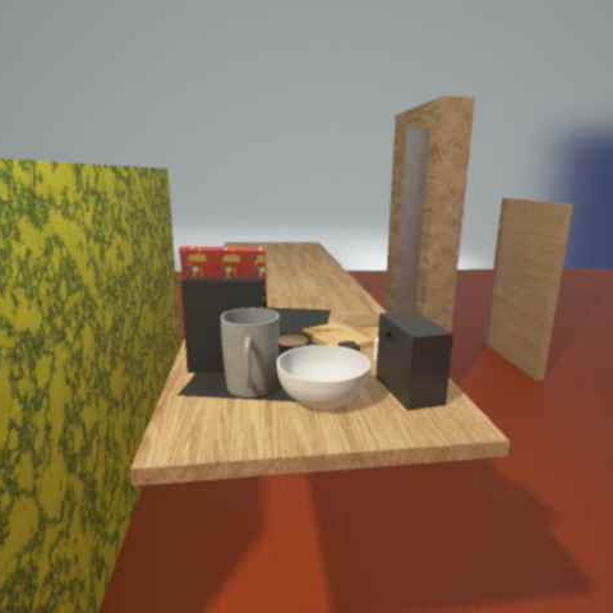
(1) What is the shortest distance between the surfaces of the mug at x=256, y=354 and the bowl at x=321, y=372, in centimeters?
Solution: 1.0 cm.
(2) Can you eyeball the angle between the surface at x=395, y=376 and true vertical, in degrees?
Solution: 0°.
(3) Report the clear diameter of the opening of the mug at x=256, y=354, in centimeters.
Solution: 8.8 cm.
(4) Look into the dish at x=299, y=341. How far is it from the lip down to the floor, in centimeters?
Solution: 0.8 cm.
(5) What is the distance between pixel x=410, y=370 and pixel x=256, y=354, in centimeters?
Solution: 24.1 cm.
